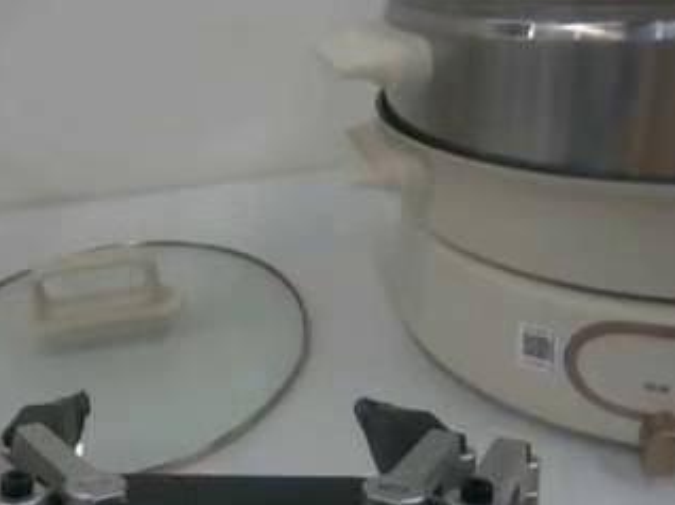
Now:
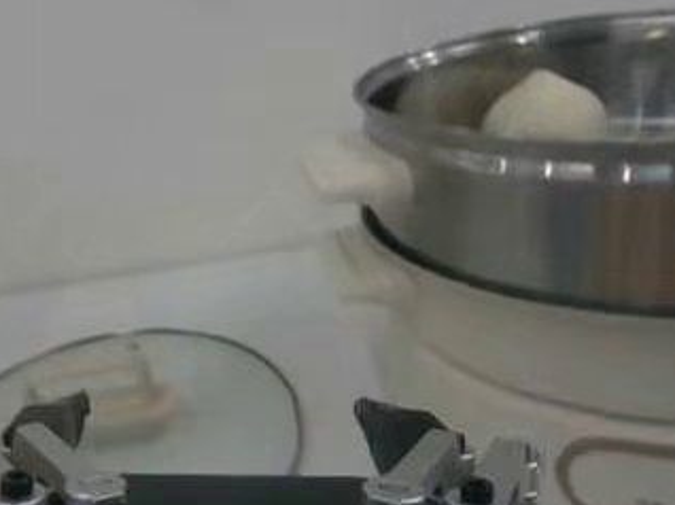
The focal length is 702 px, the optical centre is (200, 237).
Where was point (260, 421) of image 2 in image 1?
[264, 323]
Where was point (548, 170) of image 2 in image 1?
[577, 33]
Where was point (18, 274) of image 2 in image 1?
[24, 190]
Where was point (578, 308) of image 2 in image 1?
[598, 179]
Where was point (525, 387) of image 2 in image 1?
[537, 270]
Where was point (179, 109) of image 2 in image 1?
[192, 22]
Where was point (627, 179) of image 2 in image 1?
[659, 36]
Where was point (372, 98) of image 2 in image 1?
out of view
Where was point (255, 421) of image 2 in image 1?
[260, 323]
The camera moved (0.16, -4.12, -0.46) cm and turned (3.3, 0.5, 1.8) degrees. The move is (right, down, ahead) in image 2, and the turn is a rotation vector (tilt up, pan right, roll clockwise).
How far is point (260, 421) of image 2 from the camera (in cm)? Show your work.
Match in image 1: (264, 323)
Lens distortion: small
Corrected for the turn = (264, 323) rotated by (-3.3, -0.5, -1.8) degrees = (262, 362)
Disparity in y = 362 − 421 = -59 px
Pixels from centre = 362 − 237 = 125 px
Depth = (focal length × move down − pixels from centre × move ahead) ÷ disparity = (702 × (-4.12) − 125 × (-0.46)) ÷ (-59) = (-2892.24 − (-57.5)) ÷ (-59) = -2834.74 ÷ (-59) = 48.0 cm
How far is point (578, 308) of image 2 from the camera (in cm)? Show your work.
Match in image 1: (598, 179)
Lens distortion: small
Corrected for the turn = (598, 179) rotated by (-3.3, -0.5, -1.8) degrees = (587, 207)
Disparity in y = 207 − 308 = -101 px
Pixels from centre = 207 − 237 = -30 px
Depth = (focal length × move down − pixels from centre × move ahead) ÷ disparity = (702 × (-4.12) − (-30) × (-0.46)) ÷ (-101) = (-2892.24 − 13.8) ÷ (-101) = -2906.04 ÷ (-101) = 28.8 cm
